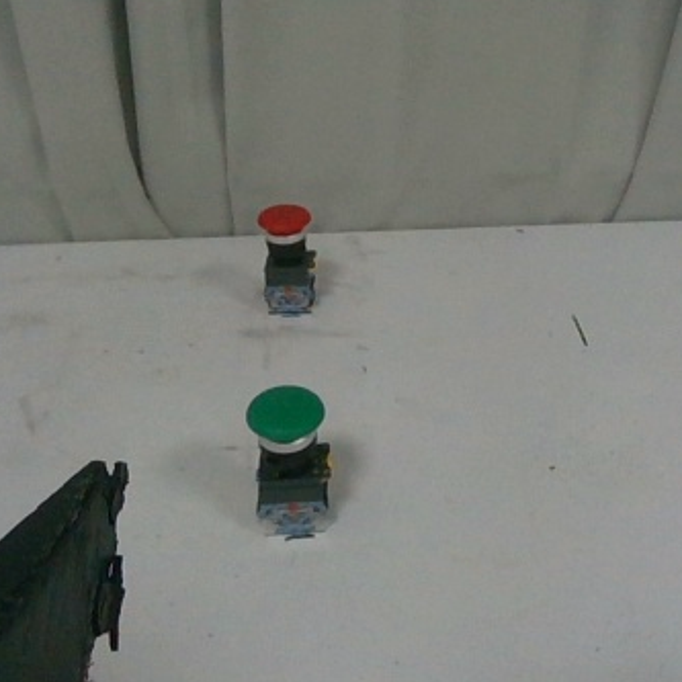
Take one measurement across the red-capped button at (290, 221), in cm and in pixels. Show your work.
Physical size ≈ 3.6 cm
Endpoints: (259, 221), (310, 221)
Apparent size = 310 − 259 = 51 px
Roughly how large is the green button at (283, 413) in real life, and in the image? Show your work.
Physical size ≈ 3.6 cm
Endpoints: (253, 429), (317, 397)
Apparent size = √((317 − 253)² + (429 − 397)²) = 72 px
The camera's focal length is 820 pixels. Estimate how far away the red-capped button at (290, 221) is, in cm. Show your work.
Distance from the camera = focal length × physical size ÷ apparent size = 820 × 3.6 ÷ 51 = 57.9 cm
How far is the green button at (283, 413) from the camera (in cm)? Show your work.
Distance from the camera = focal length × physical size ÷ apparent size = 820 × 3.6 ÷ 72 = 41.0 cm
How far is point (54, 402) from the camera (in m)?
0.53
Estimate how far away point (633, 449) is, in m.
0.48
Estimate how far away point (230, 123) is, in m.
0.65
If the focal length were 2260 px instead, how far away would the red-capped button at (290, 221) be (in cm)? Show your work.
Distance from the camera = focal length × physical size ÷ apparent size = 2260 × 3.6 ÷ 51 = 159.5 cm
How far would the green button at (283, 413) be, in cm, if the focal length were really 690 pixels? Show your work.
Distance from the camera = focal length × physical size ÷ apparent size = 690 × 3.6 ÷ 72 = 34.5 cm
